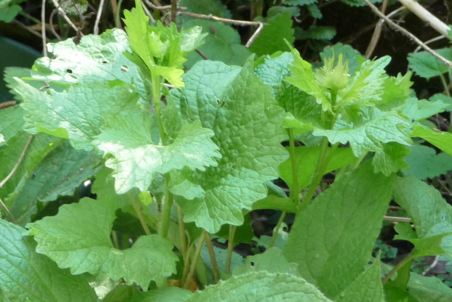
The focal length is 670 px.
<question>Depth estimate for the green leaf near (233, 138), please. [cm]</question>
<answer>~38.3 cm</answer>
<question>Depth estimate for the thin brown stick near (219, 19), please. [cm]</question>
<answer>~51.3 cm</answer>
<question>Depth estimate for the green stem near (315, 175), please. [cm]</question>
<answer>~41.7 cm</answer>
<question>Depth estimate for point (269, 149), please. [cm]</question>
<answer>~37.2 cm</answer>
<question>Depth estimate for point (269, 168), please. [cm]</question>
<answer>~36.9 cm</answer>
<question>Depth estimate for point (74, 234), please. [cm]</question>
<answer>~36.7 cm</answer>
